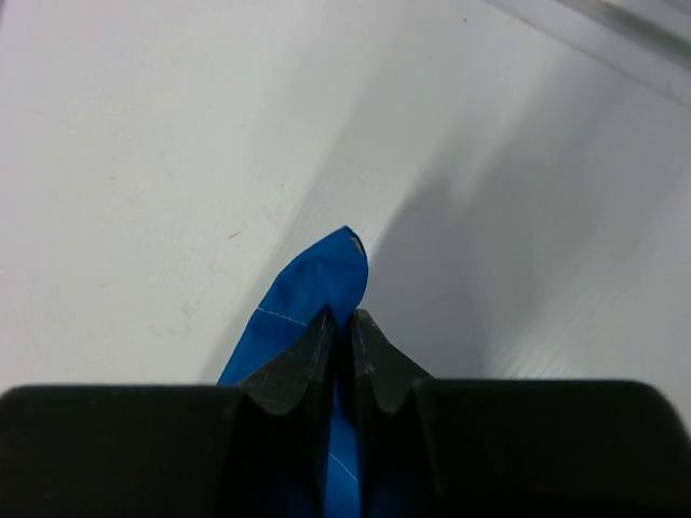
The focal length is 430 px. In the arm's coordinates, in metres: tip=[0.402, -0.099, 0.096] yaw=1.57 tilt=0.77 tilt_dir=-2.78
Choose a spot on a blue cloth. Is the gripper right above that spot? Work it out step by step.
Blue cloth: at (327, 275)
Spot straight below the gripper: (341, 316)
Gap right in the image ≈ -0.003 m
Gap up in the image ≈ 0.015 m
Image right, in the arm's axes = (cos(yaw), sin(yaw)) = (cos(1.57), sin(1.57)) = (0.001, 1.000)
Image up, in the arm's axes = (-sin(yaw), cos(yaw)) = (-1.000, 0.001)
Move = gap right × image right + gap up × image up = -0.003 × (0.001, 1.000) + 0.015 × (-1.000, 0.001) = (-0.015, -0.003) m
Goal = tip + move = (0.402, -0.099) + (-0.015, -0.003) = (0.387, -0.102) m
Length of the move = √((-0.015)² + (-0.003)²) = 0.015 m
Lined up (within 0.02 m)? 0.015 < 0.02, so yes
